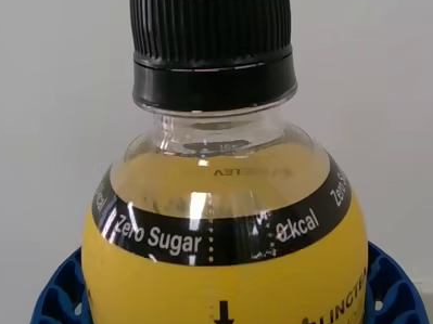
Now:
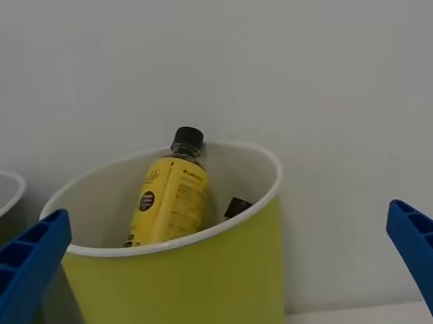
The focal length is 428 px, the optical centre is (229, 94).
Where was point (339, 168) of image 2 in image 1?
out of view
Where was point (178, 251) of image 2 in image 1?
out of view
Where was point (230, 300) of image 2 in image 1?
out of view
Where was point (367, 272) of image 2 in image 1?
out of view
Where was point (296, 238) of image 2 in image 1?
out of view
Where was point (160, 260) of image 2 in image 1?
out of view
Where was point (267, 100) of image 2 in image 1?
out of view
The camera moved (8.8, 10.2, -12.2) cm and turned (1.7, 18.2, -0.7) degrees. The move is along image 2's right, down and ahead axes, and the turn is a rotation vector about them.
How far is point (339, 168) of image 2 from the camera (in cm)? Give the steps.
Same point in image 1: out of view, so can't triangulate
Depth by eye ≈ 46.6 cm
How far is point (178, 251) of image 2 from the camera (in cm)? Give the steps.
Same point in image 1: out of view, so can't triangulate
Depth by eye ≈ 27.7 cm
